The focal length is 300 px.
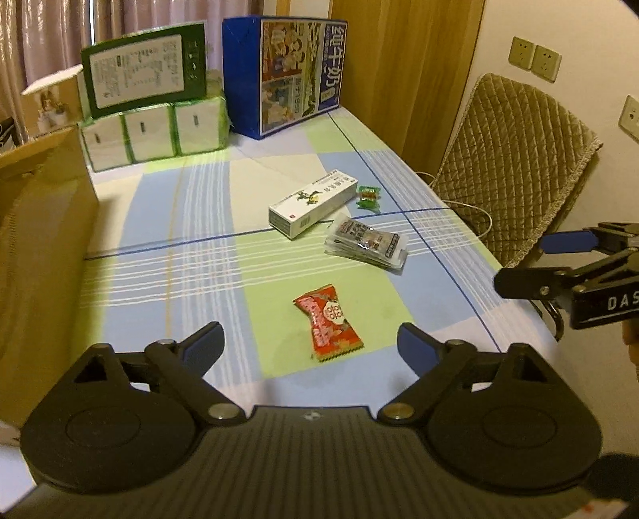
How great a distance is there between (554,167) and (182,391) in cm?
80.6

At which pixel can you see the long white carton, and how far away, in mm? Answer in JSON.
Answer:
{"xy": [312, 203], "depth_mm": 344}

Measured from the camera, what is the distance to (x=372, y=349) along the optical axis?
0.813 ft

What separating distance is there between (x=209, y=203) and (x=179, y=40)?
0.26 meters

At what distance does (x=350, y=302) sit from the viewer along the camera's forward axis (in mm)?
283

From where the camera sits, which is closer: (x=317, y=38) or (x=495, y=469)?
(x=495, y=469)

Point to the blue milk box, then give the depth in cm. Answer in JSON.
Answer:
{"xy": [287, 68], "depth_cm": 46.4}

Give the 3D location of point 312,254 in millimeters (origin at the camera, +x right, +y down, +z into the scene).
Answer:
(0, 1, 326)

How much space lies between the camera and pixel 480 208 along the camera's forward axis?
0.78m

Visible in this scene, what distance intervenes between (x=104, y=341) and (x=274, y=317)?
6.60 inches

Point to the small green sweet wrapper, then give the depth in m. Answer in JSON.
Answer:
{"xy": [368, 197], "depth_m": 0.389}

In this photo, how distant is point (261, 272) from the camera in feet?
0.99

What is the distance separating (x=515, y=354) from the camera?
7.4cm

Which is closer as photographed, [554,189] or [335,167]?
[335,167]

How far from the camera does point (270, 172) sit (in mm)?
435

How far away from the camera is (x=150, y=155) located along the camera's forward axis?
435 mm

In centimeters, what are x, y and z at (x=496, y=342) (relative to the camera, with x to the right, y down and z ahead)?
(18.9, 9.2, 25.4)

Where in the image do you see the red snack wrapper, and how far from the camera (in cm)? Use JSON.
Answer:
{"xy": [328, 321], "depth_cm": 24.9}

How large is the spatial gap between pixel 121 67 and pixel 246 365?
449 millimetres

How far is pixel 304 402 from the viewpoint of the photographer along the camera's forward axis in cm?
21.0

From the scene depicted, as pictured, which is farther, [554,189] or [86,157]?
[554,189]
